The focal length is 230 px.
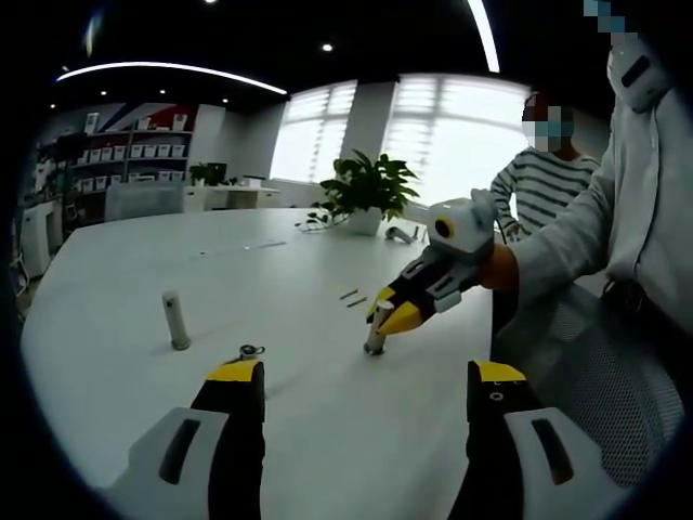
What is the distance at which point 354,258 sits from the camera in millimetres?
637

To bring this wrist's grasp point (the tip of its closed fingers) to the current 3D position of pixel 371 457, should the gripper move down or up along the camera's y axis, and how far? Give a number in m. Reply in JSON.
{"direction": "down", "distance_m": 0.096}

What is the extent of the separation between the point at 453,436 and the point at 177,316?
299mm

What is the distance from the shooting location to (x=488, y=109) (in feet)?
6.205

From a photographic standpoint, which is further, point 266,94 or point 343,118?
point 266,94

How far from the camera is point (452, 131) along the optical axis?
2.192 metres

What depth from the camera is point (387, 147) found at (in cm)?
265.8

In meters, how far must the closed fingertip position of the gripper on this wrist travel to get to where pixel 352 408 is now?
0.103

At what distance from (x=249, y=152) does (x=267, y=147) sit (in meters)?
0.737

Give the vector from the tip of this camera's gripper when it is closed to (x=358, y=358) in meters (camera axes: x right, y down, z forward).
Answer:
(-0.008, 0.054, 0.142)

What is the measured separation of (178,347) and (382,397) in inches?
9.12

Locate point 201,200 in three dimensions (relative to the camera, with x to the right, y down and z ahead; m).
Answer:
(-1.967, -0.772, 2.223)

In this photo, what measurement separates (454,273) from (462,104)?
283.0 cm

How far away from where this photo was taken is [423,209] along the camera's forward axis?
8.215 ft

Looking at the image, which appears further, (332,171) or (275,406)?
(332,171)

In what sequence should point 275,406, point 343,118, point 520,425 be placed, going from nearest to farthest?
point 520,425 < point 275,406 < point 343,118

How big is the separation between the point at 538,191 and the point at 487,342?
65.0 cm

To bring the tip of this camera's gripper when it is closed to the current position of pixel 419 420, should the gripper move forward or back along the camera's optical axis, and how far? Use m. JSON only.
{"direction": "forward", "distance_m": 0.062}

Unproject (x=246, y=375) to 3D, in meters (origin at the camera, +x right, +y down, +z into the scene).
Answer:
(-0.051, 0.049, 0.083)

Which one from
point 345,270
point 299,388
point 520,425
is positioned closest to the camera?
point 520,425

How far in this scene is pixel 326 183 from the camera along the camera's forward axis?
2.960ft

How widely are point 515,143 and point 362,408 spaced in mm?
2749

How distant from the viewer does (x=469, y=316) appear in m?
0.418

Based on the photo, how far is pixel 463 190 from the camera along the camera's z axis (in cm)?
225.8

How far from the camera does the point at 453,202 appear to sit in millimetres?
246

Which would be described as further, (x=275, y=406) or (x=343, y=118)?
(x=343, y=118)

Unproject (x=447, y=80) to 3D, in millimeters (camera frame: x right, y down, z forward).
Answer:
(1075, -2309, 2045)
